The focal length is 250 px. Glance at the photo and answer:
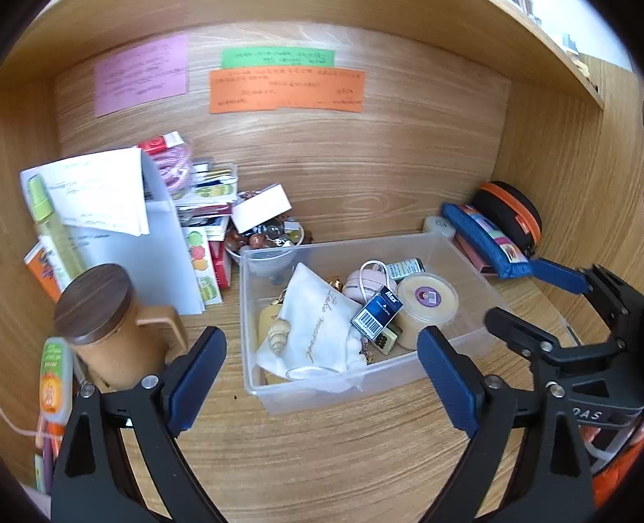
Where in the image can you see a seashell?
(279,333)

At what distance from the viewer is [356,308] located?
246 millimetres

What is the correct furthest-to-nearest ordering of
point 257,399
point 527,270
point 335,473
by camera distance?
point 527,270
point 257,399
point 335,473

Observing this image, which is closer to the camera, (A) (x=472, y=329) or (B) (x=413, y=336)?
(B) (x=413, y=336)

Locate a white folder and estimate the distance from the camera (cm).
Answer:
(158, 249), 23.0 cm

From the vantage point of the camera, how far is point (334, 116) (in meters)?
0.315

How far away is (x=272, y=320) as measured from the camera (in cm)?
25.4

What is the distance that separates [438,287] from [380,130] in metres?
0.249

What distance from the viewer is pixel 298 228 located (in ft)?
1.134

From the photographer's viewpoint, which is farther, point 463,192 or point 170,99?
point 463,192

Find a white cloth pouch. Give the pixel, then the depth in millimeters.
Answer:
[318,323], 210 millimeters

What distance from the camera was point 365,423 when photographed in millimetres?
199

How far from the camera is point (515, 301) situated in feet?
1.075

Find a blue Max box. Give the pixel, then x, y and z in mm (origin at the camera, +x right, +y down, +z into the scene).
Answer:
(376,313), at (50, 47, 224)

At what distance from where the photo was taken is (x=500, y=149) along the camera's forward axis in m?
0.392

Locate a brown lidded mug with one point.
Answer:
(104, 323)

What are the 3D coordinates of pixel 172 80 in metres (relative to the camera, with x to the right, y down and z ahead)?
(-0.192, -0.232, 0.218)

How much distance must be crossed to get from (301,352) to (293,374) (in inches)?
0.78

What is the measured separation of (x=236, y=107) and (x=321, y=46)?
0.140m

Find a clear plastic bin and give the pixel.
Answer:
(464, 264)

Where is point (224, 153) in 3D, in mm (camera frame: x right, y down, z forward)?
(-134, -148, 309)

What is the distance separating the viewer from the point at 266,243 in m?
0.309

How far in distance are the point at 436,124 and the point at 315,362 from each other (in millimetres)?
405
